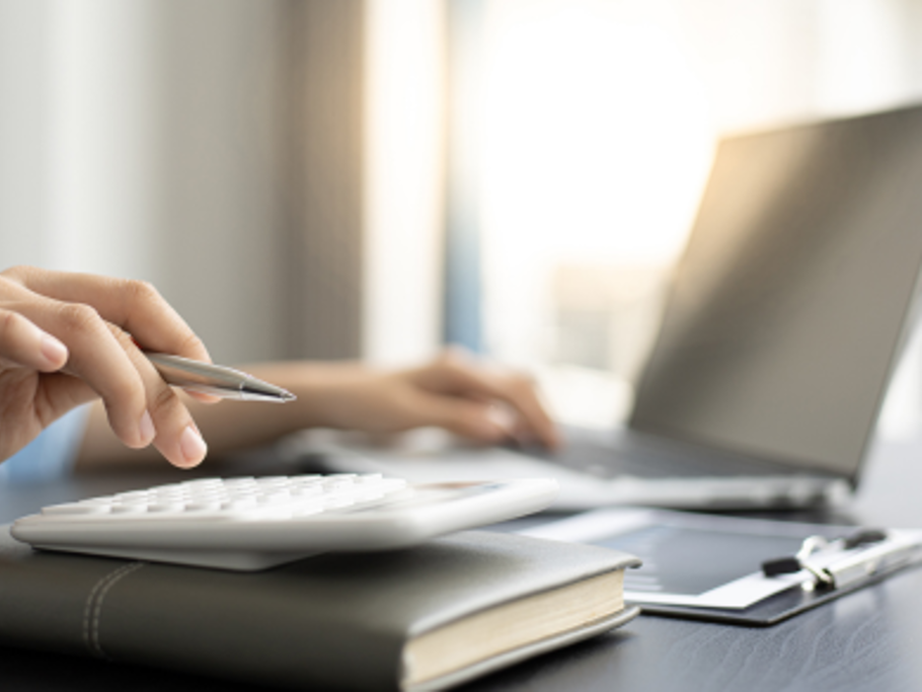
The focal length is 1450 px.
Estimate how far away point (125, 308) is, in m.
0.515
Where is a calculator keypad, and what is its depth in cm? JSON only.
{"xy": [240, 498], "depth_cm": 43.3}
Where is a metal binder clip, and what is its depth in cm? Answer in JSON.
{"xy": [834, 568], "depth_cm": 49.4}
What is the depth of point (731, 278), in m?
0.797
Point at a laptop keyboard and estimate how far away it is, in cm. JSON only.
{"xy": [649, 458], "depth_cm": 80.5}
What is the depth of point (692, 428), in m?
0.803
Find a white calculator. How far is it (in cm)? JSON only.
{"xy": [277, 519], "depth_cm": 40.3}
